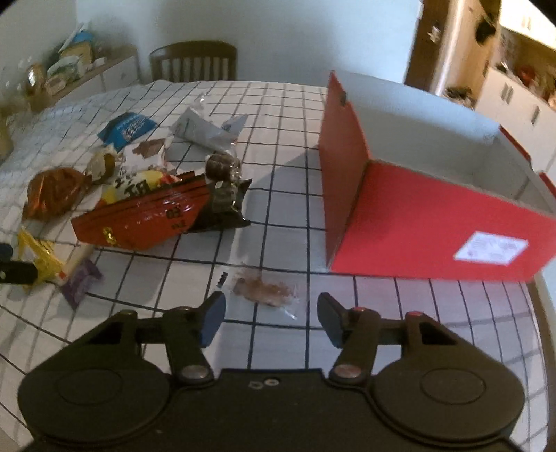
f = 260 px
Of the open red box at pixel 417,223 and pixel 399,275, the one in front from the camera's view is the open red box at pixel 417,223.
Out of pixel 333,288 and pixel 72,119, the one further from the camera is pixel 72,119.
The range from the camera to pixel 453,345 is 6.2cm.
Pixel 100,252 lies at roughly 21.3cm from the camera.
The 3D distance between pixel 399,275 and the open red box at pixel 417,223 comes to 7.2cm.
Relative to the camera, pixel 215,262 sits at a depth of 21.5cm.
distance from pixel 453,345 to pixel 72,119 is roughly 71.8cm
